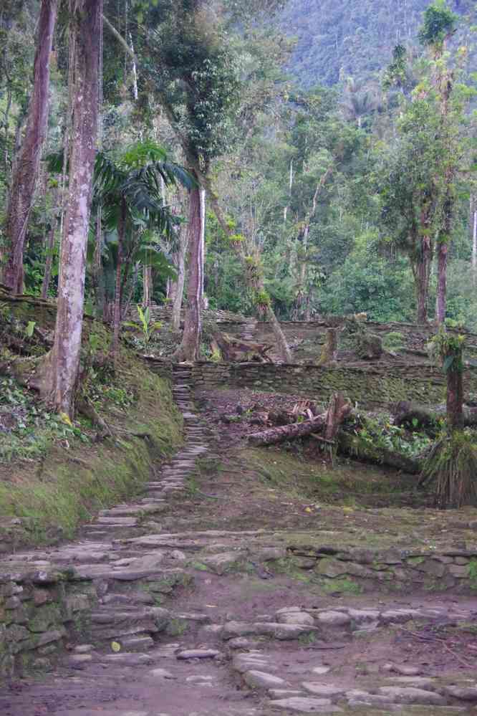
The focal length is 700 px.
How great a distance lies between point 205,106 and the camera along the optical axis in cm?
1578

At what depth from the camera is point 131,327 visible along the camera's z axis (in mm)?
19844

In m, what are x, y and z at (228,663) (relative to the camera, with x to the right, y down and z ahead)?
(-0.05, 1.53, 3.54)

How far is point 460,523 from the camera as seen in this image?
627 cm

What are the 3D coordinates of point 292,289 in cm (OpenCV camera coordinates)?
(233, -293, 3039)

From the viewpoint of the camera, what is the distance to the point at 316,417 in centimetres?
1052

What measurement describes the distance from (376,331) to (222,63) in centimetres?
1089

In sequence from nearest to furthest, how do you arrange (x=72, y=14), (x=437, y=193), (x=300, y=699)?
1. (x=300, y=699)
2. (x=72, y=14)
3. (x=437, y=193)

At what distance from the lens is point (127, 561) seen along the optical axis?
4.55 m

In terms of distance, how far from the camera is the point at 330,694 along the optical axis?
2949 millimetres

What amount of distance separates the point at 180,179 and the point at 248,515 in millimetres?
7003

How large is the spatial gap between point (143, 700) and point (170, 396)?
33.2ft

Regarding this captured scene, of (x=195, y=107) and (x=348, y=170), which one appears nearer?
(x=195, y=107)

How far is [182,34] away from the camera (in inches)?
615

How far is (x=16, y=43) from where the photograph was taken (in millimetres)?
15766

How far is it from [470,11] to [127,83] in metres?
23.7

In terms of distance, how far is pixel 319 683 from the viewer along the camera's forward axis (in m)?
3.13

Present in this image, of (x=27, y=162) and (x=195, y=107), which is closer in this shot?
(x=27, y=162)

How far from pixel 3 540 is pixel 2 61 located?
46.4 feet

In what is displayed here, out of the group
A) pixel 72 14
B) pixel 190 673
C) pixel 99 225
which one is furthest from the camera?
pixel 99 225

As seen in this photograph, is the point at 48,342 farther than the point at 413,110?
No

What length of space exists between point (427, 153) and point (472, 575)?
1919 cm

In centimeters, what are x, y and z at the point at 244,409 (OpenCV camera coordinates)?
(11, 89, 1216)
